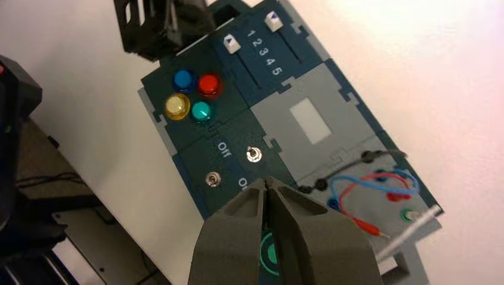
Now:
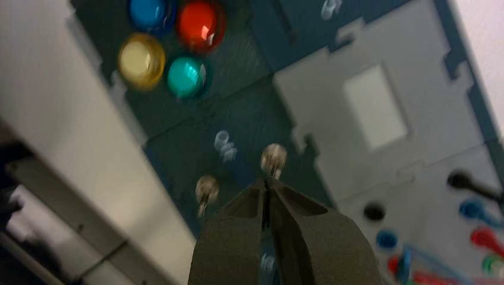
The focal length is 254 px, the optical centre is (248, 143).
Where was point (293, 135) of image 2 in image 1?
[264, 140]
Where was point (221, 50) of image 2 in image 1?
[220, 98]
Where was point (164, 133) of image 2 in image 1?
[187, 146]
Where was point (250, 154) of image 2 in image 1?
[239, 154]
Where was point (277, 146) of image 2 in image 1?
[255, 148]
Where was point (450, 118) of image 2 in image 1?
[352, 121]
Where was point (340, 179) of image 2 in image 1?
[296, 165]
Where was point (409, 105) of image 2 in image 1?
[328, 117]
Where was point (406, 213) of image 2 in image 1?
[342, 183]
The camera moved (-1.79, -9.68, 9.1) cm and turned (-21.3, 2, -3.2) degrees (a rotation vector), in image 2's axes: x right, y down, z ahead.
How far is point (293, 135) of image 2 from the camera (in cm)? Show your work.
Same point in image 1: (264, 140)
Lens distortion: small
With the camera's turn undone = (264, 140) rotated by (21.3, -2, 3.2) degrees = (259, 41)
Shift in y = 41 - 135 = -94 px
Pixels from centre = 41 - 143 = -102 px
Depth = (focal length * move down - pixels from centre * move ahead) / shift = (254 * (-9.68) - (-102) * 9.1) / (-94) = (-2458.72 - (-928.2)) / (-94) = -1530.52 / (-94) = 16.3 cm
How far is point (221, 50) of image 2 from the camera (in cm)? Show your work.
Same point in image 1: (220, 98)
Lens distortion: small
With the camera's turn undone = (220, 98) rotated by (21.3, -2, 3.2) degrees = (212, -14)
Shift in y = -14 - 50 = -64 px
Pixels from centre = -14 - 143 = -157 px
Depth = (focal length * move down - pixels from centre * move ahead) / shift = (254 * (-9.68) - (-157) * 9.1) / (-64) = (-2458.72 - (-1428.7)) / (-64) = -1030.02 / (-64) = 16.1 cm
